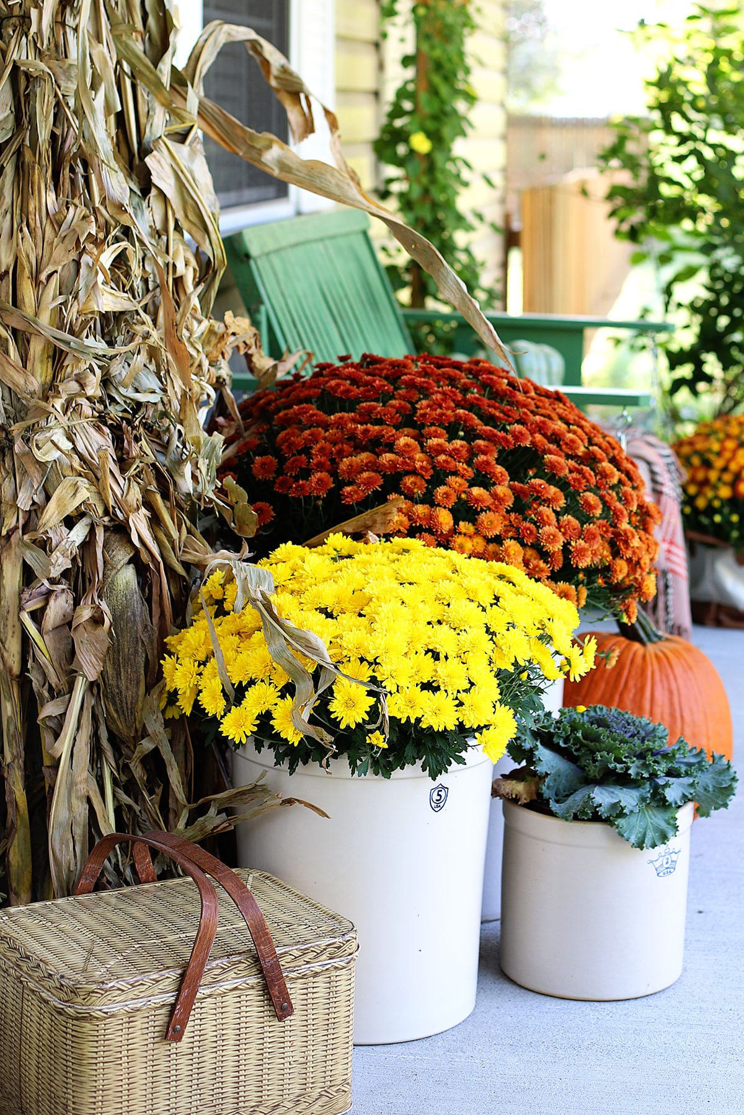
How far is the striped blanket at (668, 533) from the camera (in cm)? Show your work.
Endpoints: (651, 434), (676, 635)
Physical span ≈ 32.3 cm
Apparent span = sqrt((676 - 651)^2 + (635 - 434)^2) = 203 px
Focal length ≈ 2710 px
Depth = focal length * physical span / apparent span = 2710 * 32.3 / 203 = 431.2 cm
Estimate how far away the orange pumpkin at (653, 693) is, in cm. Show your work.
Endpoints: (565, 681), (732, 740)
Physical span ≈ 24.1 cm
Apparent span = sqrt((732 - 565)^2 + (740 - 681)^2) = 177 px
Depth = focal length * physical span / apparent span = 2710 * 24.1 / 177 = 369.0 cm
